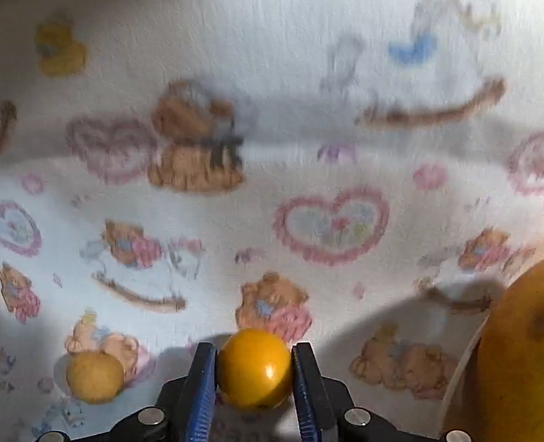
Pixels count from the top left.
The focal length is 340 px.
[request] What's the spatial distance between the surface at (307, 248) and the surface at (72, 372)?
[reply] I get 102 mm.
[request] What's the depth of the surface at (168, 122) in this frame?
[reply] I'd say 82 mm.
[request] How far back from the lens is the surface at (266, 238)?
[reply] The surface at (266, 238) sits about 110 mm away.
